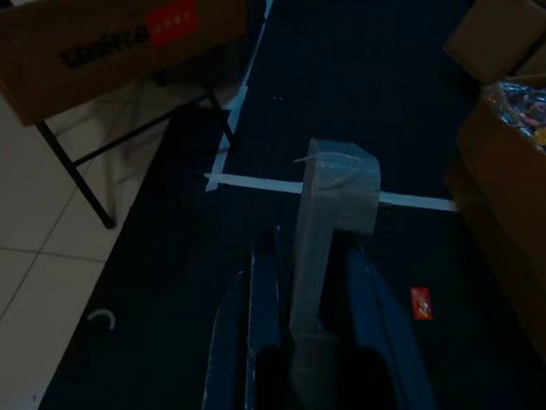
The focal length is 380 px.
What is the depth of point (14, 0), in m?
0.54
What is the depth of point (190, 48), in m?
0.71
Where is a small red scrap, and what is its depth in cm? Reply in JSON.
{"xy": [422, 302], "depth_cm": 78.8}
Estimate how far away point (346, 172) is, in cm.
7.6
